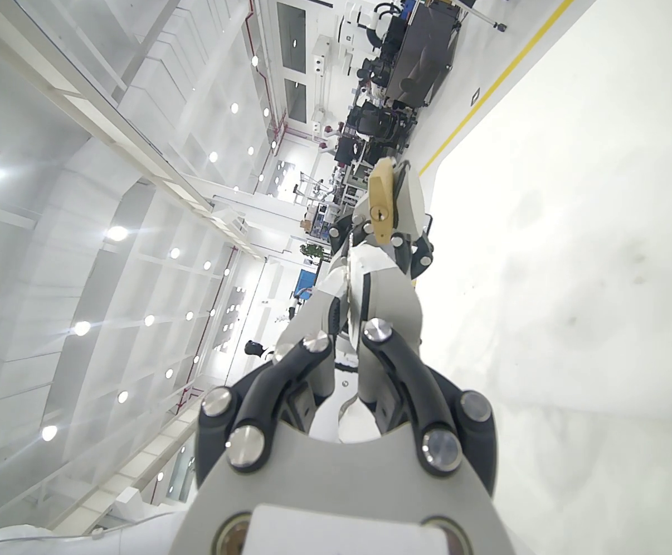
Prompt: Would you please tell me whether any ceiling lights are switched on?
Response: Yes, several are on.

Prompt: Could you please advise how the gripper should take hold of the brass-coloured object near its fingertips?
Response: Grip its flat sides firmly.

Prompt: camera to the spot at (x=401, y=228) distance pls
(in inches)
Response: Approx. 7.0 in

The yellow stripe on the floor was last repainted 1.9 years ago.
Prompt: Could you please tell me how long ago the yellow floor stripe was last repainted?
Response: 1.9 years ago

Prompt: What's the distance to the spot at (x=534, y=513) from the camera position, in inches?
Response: Approx. 9.0 in

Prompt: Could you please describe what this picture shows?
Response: A grey and black robotic gripper reaches across a white surface toward a small brass-coloured object, with a large bright indoor workspace in the background.

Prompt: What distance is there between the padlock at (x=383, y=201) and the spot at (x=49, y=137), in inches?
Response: Approx. 141.6 in

